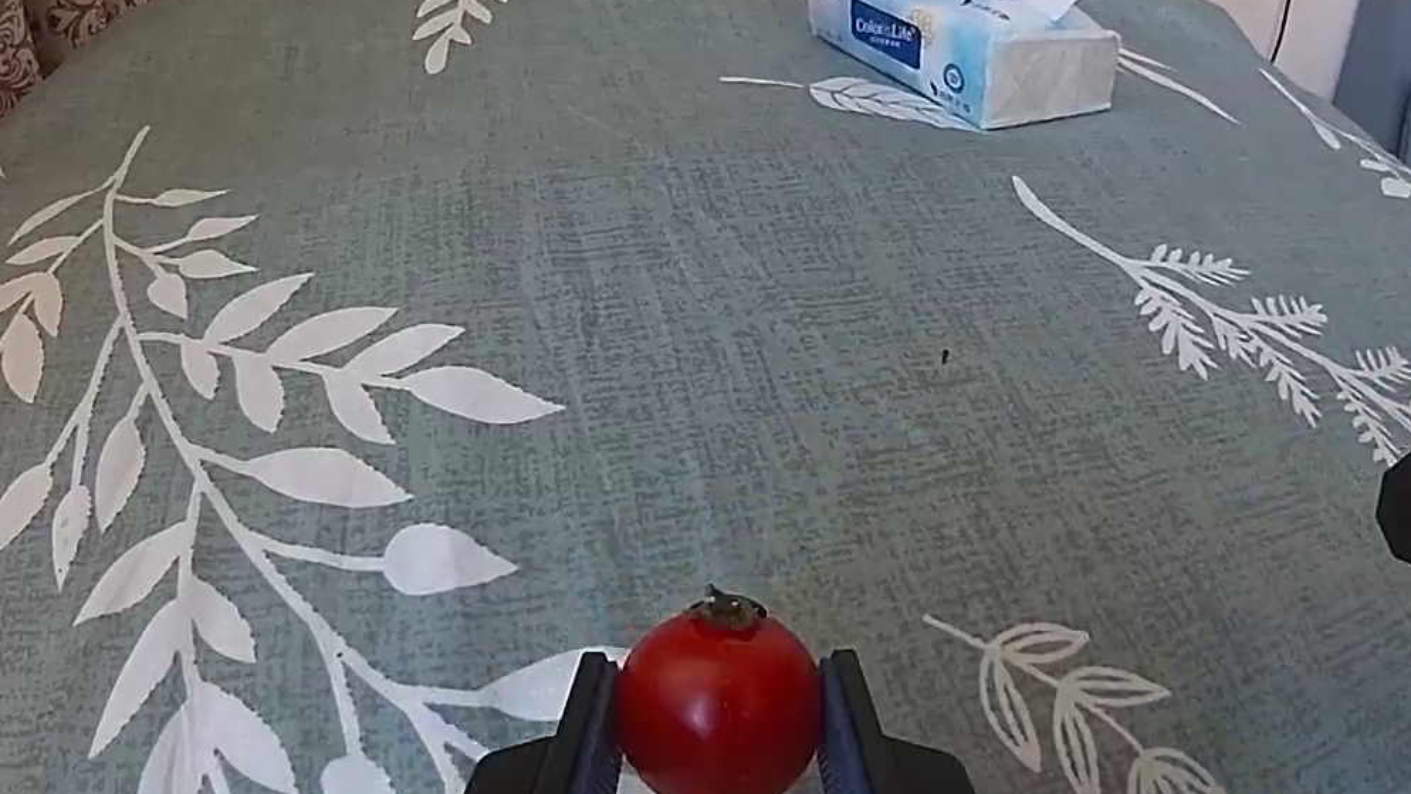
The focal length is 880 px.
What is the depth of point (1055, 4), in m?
0.31
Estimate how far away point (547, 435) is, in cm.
20.4
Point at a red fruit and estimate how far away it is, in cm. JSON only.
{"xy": [723, 693], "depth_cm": 10.7}
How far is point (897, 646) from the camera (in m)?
0.17
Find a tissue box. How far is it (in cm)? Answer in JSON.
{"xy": [936, 26], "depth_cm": 31.7}
